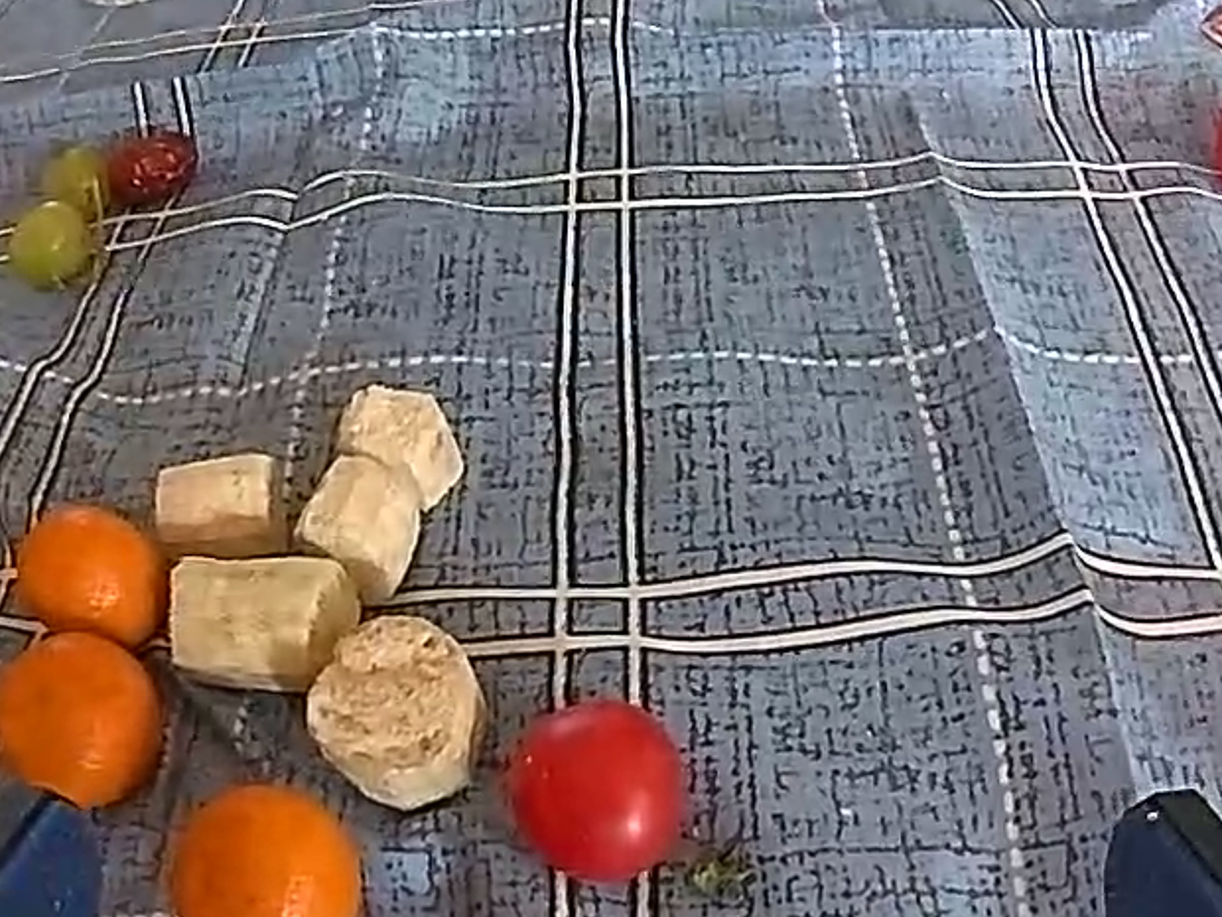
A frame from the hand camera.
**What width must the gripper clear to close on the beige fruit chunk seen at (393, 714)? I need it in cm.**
roughly 3.3cm

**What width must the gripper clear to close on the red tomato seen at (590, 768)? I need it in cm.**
roughly 3.1cm

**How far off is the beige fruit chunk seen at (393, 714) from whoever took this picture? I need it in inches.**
About 8.7in.

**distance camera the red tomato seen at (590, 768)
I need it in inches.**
Roughly 8.2in from the viewpoint.

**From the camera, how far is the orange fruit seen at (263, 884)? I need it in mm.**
Approximately 195mm.

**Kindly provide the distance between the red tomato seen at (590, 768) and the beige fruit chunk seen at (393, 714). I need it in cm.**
I'd say 3.9cm.

